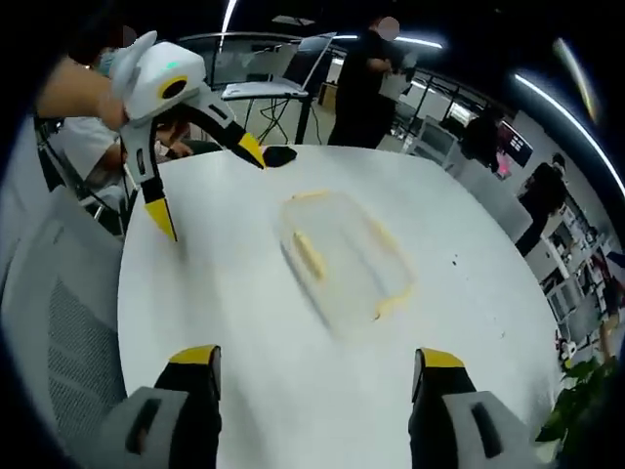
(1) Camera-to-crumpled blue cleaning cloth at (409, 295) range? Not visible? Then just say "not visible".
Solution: not visible
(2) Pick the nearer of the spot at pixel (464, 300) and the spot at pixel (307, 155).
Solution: The spot at pixel (464, 300) is closer to the camera.
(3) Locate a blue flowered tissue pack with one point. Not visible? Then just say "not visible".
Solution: not visible
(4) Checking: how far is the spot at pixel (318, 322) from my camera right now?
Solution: 23.7 cm.
